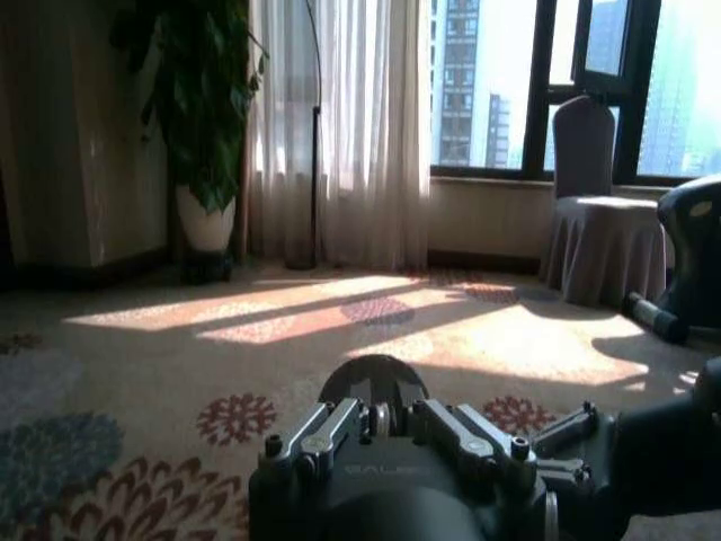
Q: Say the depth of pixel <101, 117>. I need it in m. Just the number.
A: 1.898
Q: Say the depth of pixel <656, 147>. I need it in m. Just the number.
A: 2.476
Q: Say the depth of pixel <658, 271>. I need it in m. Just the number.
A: 1.875
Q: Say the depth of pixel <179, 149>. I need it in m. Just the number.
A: 1.844
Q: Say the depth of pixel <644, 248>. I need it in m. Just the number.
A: 1.873
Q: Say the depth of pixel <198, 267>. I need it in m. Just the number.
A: 2.138
